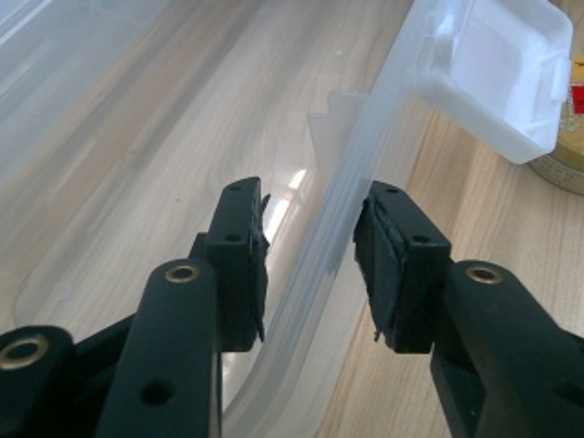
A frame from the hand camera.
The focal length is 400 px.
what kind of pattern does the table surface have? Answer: light wood grain
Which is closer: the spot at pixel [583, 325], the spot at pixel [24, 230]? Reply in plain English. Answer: That's the spot at pixel [583, 325].
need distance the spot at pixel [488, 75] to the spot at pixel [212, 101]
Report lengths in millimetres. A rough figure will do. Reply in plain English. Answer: Close to 180 millimetres.
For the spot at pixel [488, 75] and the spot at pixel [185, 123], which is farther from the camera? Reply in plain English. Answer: The spot at pixel [185, 123] is further away.
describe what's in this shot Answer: A black two-jaw gripper is open over the rim of a clear plastic container on a wooden surface, with a small white plastic box and part of a round gold-colored object at the upper right.
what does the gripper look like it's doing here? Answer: It looks like it's lining up its open jaws around the edge of a clear plastic container, maybe to grasp it.
